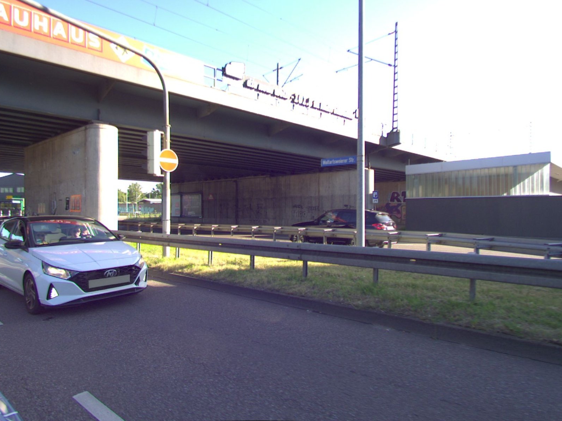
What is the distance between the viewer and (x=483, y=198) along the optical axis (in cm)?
2327

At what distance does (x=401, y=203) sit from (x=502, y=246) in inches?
1327

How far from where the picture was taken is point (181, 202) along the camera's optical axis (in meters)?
41.0

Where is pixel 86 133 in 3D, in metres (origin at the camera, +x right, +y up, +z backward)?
(-7.82, 3.02, -13.63)

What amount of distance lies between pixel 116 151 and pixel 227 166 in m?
16.6

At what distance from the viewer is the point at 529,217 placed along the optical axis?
860 inches

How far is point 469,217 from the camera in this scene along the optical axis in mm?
23764

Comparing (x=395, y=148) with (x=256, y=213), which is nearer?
(x=395, y=148)

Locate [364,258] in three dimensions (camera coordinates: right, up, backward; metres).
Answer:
(1.22, -0.69, -5.26)

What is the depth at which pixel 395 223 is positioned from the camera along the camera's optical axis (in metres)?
12.9

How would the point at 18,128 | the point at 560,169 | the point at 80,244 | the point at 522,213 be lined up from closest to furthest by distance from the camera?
the point at 80,244 < the point at 18,128 < the point at 522,213 < the point at 560,169

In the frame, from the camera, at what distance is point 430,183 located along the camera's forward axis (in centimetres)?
2533

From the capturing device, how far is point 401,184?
39.9 metres

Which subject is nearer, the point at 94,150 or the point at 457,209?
the point at 94,150

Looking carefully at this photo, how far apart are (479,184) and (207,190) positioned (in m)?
25.9

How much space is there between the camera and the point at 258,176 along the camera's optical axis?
112ft

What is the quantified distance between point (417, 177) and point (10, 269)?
2532 cm

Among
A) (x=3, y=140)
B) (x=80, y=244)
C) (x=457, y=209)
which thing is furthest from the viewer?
(x=457, y=209)

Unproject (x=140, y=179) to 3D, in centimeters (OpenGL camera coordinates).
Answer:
(-1592, 336, -3873)

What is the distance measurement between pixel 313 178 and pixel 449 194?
10.5 meters

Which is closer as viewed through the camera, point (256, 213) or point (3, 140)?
point (3, 140)

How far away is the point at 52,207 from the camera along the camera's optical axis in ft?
51.5

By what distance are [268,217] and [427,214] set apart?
1396 centimetres
